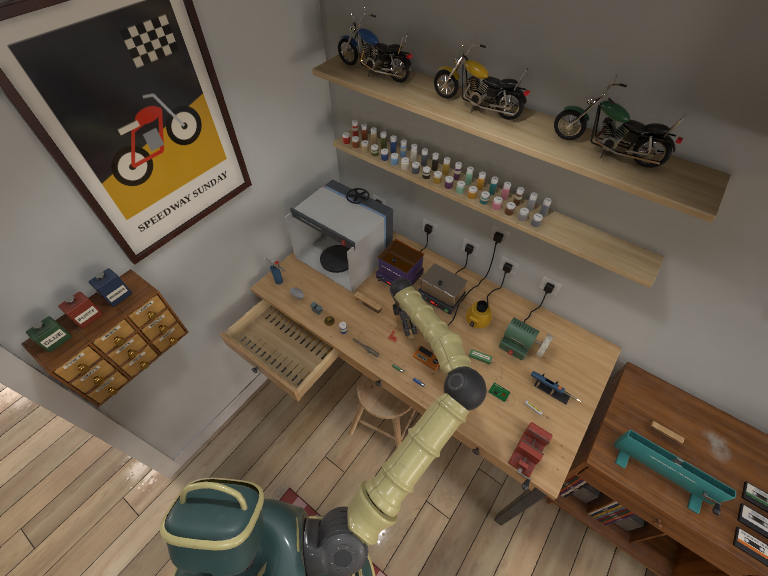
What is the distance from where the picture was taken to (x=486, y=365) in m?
1.628

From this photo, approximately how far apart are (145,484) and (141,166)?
67.55 inches

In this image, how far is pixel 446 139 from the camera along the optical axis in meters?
1.543

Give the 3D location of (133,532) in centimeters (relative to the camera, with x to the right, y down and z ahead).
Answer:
(-121.9, 119.0, 197.3)

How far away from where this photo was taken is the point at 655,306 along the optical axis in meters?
1.464

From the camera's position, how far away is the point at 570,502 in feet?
6.169

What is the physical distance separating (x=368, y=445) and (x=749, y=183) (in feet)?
6.320

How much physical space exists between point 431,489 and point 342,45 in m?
2.034

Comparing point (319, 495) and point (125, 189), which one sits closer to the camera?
point (125, 189)

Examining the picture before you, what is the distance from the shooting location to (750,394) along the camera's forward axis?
1463 mm

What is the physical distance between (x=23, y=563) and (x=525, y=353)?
249.2 cm

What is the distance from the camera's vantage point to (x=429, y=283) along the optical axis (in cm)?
172.8

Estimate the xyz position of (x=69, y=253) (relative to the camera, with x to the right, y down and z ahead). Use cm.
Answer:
(-92.5, -10.1, 119.2)

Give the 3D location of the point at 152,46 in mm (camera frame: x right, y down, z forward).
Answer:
(-628, -656, 1100)

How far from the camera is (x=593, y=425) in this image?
5.422 ft

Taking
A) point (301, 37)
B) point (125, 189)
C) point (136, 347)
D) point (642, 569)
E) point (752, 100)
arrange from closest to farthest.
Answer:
point (752, 100)
point (125, 189)
point (136, 347)
point (301, 37)
point (642, 569)

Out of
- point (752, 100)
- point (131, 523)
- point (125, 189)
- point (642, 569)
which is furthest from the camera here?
point (131, 523)

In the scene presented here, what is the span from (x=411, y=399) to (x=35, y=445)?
7.146ft

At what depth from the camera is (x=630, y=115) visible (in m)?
1.120

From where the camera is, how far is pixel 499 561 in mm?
1893

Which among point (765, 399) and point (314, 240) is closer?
point (765, 399)

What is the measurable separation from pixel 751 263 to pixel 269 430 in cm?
220.8
